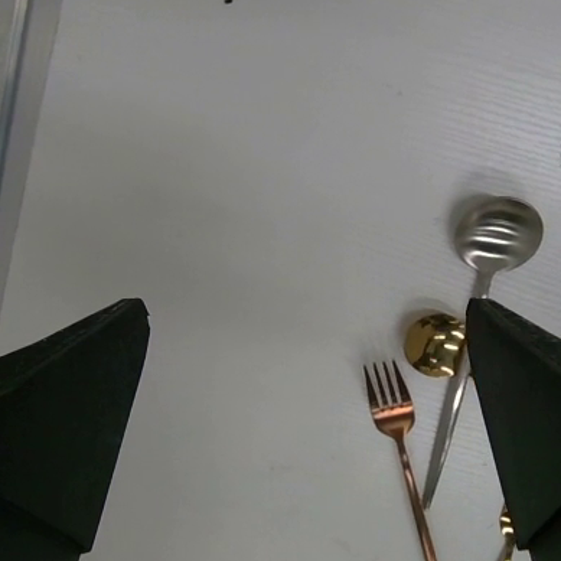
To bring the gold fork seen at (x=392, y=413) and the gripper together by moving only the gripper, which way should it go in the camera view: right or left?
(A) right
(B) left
A

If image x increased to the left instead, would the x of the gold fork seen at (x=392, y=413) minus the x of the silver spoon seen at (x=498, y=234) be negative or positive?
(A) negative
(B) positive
B

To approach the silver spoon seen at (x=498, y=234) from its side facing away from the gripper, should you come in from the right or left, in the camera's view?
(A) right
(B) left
A

